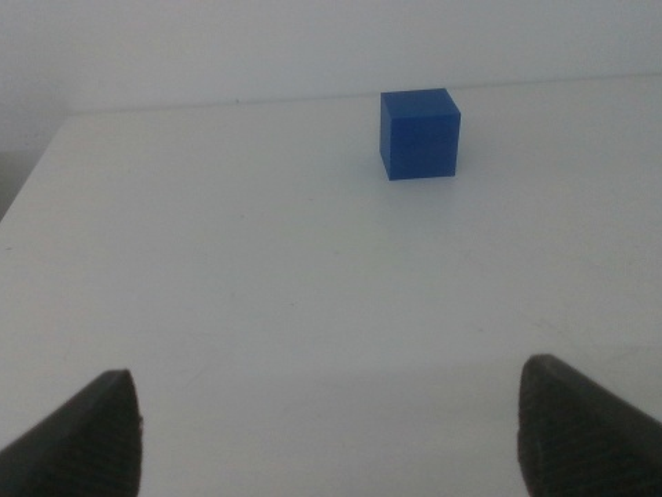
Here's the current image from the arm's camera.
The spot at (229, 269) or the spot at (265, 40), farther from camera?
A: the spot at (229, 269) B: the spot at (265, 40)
B
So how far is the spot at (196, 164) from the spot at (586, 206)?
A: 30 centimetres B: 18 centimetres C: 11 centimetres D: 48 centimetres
A
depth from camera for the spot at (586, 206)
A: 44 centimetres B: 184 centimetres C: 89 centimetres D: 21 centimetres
A
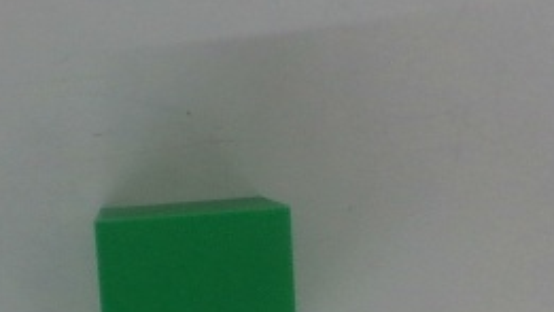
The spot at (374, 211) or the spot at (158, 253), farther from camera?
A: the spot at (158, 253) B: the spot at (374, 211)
B
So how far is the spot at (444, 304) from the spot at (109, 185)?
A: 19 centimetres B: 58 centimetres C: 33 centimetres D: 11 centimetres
D
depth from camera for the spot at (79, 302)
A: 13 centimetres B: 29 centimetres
B
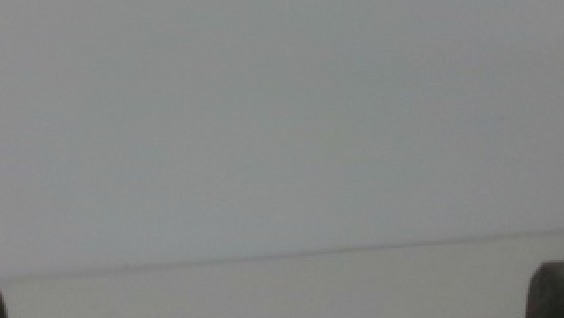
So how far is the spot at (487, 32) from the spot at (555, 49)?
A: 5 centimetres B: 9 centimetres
A
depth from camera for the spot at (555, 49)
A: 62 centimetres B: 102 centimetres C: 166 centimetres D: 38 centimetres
A
